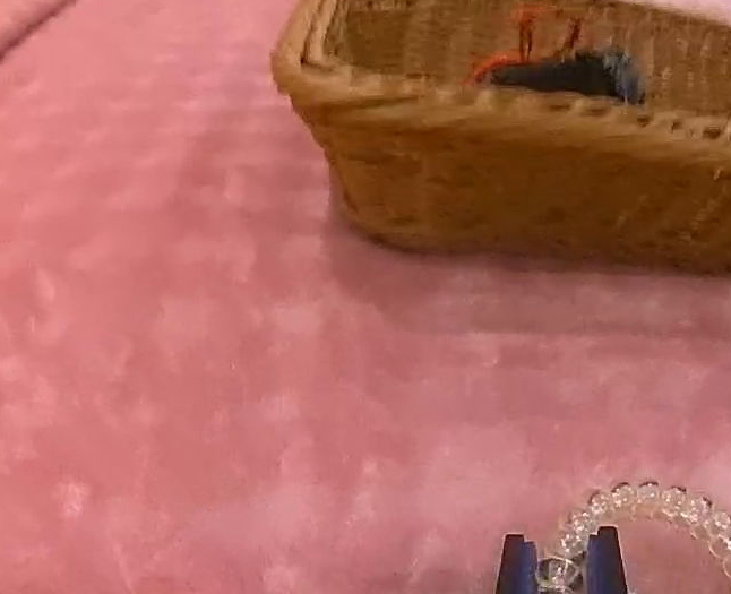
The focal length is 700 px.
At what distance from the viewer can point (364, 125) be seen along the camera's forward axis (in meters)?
0.175

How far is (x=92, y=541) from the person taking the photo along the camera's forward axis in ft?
0.439

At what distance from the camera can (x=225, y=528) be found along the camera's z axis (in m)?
0.138

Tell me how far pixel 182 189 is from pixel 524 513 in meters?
0.170

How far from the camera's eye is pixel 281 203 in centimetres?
24.3

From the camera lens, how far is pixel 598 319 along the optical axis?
19.8 cm

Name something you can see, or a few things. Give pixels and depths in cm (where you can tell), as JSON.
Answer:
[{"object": "wicker basket", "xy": [631, 165], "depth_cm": 18.0}, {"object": "clear spiral hair tie", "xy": [713, 539]}]

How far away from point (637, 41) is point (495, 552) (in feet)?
0.927

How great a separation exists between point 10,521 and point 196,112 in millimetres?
212

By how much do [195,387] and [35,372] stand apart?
0.047 m

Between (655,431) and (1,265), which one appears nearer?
(655,431)

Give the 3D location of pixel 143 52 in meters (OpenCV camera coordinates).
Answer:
(-0.137, -0.142, 0.379)

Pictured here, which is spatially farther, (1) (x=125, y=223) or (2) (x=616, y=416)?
(1) (x=125, y=223)

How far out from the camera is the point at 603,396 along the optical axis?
172mm

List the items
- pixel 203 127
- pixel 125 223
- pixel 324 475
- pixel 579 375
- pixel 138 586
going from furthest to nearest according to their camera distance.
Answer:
pixel 203 127
pixel 125 223
pixel 579 375
pixel 324 475
pixel 138 586

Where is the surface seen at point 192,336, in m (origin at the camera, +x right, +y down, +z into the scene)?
(-0.047, 0.010, 0.185)

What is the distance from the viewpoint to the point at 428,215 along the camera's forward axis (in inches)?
8.19

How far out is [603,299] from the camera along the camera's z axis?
0.677 feet
